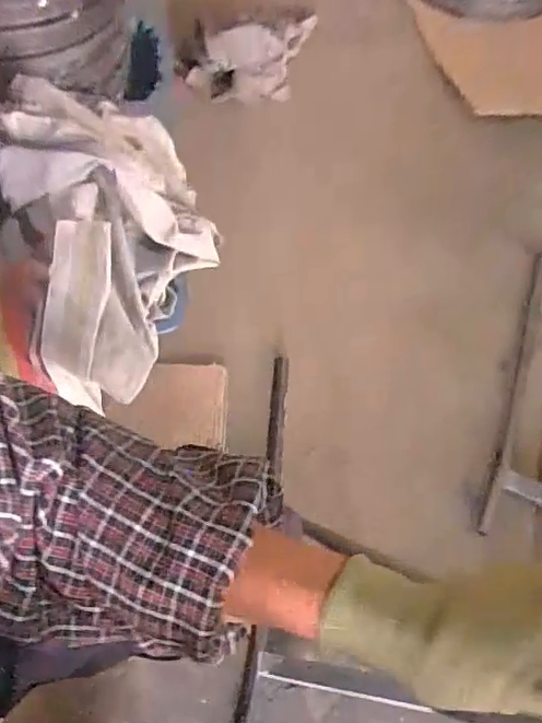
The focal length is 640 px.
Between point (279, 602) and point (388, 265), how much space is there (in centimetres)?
133.3

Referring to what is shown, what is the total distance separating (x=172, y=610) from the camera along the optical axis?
299 millimetres

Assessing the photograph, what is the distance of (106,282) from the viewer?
841mm

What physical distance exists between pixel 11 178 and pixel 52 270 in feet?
0.602

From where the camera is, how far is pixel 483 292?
4.841 feet

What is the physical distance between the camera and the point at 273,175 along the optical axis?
163.6 centimetres

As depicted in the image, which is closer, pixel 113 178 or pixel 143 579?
pixel 143 579

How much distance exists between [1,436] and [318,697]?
0.661 metres

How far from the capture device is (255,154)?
1.571 meters

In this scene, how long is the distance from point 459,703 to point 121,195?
0.787 metres

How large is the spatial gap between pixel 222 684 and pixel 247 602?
1.772 feet

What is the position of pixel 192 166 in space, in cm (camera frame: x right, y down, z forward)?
(-18.9, -43.1, 154.0)

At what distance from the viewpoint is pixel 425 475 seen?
122.3 cm

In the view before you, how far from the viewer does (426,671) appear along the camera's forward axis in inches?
10.78

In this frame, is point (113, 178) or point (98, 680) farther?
point (113, 178)

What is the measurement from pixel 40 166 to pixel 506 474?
2.657 feet

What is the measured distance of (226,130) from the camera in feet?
4.999

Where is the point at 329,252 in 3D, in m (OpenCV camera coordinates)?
(0.132, -0.254, 1.670)

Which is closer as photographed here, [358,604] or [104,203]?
[358,604]

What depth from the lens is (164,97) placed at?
56.85 inches

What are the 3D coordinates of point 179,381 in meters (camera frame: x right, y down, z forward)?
(-0.157, 0.038, 1.071)

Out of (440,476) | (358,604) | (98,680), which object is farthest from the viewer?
(440,476)

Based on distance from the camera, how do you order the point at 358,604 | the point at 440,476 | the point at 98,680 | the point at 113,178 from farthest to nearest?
1. the point at 440,476
2. the point at 113,178
3. the point at 98,680
4. the point at 358,604
